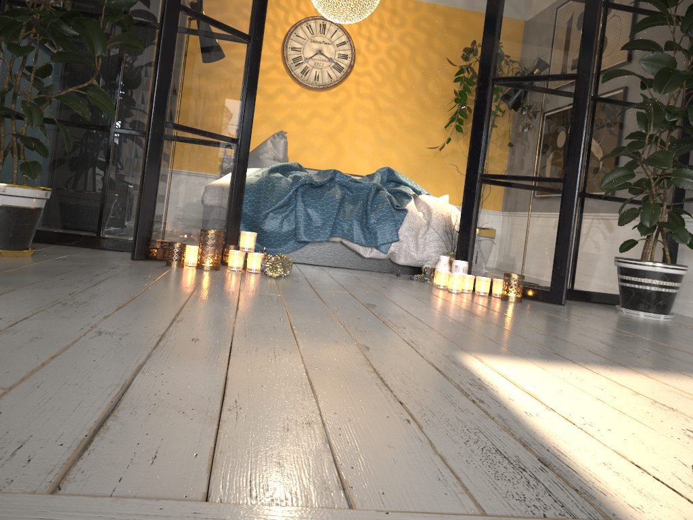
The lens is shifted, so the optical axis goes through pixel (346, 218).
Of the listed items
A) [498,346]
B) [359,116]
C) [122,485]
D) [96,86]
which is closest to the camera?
[122,485]

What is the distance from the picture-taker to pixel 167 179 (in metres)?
2.86

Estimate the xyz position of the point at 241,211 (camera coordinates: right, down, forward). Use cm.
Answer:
(-57, -4, 327)

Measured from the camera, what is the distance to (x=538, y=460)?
2.89ft

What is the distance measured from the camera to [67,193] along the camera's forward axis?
314 centimetres

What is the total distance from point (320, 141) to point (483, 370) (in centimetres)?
475

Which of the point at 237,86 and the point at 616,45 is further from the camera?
the point at 616,45

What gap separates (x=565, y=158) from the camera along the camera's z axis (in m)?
3.16

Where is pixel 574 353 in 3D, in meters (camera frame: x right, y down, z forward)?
(0.69, 0.41, 1.81)

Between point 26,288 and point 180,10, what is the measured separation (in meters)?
1.60

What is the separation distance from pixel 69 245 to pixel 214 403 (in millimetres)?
2498

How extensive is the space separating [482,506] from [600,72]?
3415 mm

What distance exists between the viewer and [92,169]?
10.3 ft

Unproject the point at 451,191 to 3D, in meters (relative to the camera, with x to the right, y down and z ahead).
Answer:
(1.09, -0.29, 6.22)

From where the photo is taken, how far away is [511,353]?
65.9 inches

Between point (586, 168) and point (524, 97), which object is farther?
point (586, 168)

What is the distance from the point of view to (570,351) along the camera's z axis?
1.83 meters

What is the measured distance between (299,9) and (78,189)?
353 centimetres

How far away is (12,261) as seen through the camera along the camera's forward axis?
2313 mm

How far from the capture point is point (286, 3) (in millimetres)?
5925

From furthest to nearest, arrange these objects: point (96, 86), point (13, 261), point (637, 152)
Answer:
point (637, 152)
point (96, 86)
point (13, 261)

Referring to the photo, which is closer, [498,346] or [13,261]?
[498,346]

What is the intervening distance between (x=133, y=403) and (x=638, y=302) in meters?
2.89
